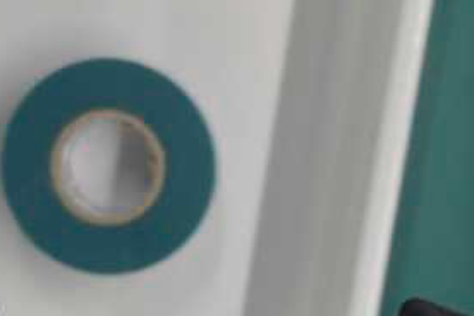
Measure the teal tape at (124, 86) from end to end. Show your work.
Real size ≈ 6.9 cm
Edge pixels: (108, 59), (108, 272)
Size in the image = 272 − 59 = 213 px
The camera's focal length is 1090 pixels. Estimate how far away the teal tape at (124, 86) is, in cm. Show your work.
Distance from the camera = focal length × real size ÷ size in the image = 1090 × 6.9 ÷ 213 = 35.3 cm
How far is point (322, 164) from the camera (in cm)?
36.6
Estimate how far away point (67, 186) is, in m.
0.361
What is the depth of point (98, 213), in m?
0.361
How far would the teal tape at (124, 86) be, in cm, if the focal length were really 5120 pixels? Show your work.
Distance from the camera = focal length × real size ÷ size in the image = 5120 × 6.9 ÷ 213 = 165.9 cm
